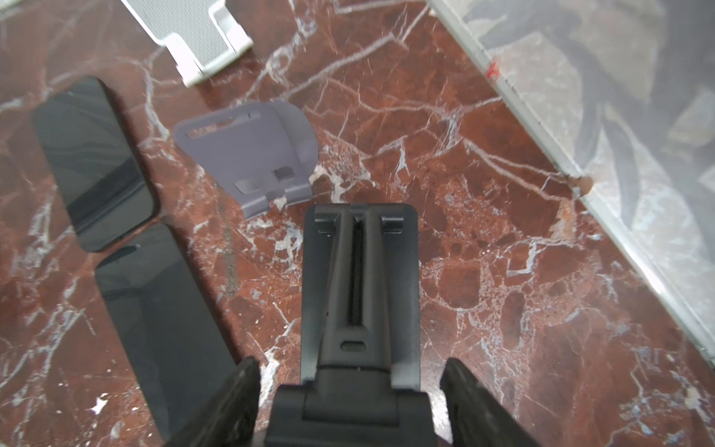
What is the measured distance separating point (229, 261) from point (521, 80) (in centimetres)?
30.4

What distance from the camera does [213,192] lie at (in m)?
0.220

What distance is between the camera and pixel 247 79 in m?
0.237

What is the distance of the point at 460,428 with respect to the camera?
65 millimetres

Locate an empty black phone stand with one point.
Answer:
(360,278)

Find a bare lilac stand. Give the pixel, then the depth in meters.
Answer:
(248, 159), 0.164 meters

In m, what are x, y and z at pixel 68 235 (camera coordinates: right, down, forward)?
(-0.247, 0.008, 0.222)

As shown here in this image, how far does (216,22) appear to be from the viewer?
0.212m

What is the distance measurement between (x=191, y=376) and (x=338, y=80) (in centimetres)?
26.0

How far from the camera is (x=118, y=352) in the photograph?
20.3 centimetres

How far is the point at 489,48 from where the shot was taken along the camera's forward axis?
246 millimetres

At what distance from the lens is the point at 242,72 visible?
0.238 m

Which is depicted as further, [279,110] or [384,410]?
[279,110]

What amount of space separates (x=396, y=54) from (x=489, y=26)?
0.095 meters

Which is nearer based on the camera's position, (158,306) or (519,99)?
(158,306)

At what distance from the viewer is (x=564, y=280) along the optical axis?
0.630 ft

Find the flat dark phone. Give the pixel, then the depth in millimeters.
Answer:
(155, 329), 197 millimeters

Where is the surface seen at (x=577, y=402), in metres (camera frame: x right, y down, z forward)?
(0.162, 0.117, 0.178)

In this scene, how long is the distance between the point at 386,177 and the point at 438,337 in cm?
12.5

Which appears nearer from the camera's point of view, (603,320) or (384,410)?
(384,410)
